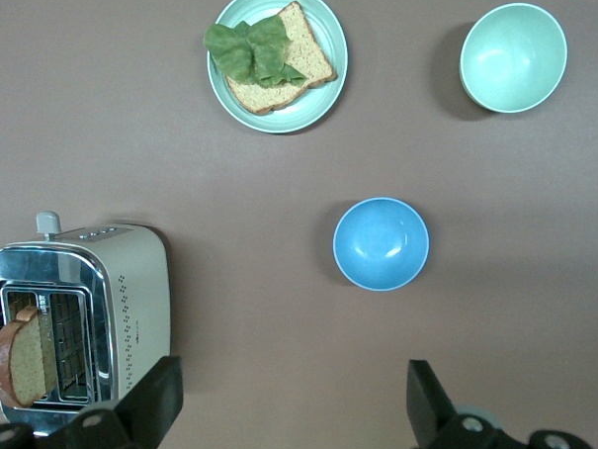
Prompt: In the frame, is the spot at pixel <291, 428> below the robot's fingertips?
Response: yep

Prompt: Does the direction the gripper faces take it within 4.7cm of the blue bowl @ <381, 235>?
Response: nope

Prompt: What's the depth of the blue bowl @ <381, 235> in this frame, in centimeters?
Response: 58.3cm

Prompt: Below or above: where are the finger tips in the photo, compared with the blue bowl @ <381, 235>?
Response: below

